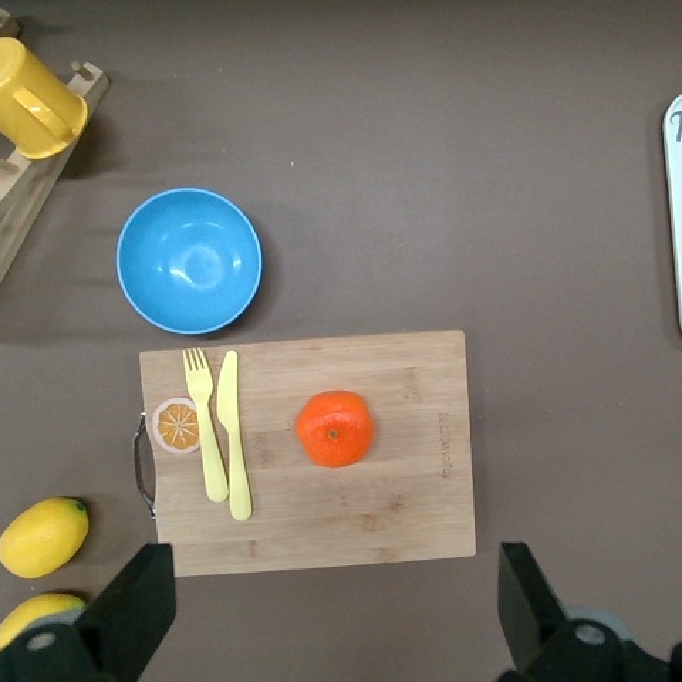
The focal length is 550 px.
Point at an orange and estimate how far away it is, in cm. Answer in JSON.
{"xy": [334, 425], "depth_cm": 50.0}
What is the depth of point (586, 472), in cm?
58.2
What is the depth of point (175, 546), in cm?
56.6
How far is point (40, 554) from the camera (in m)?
0.519
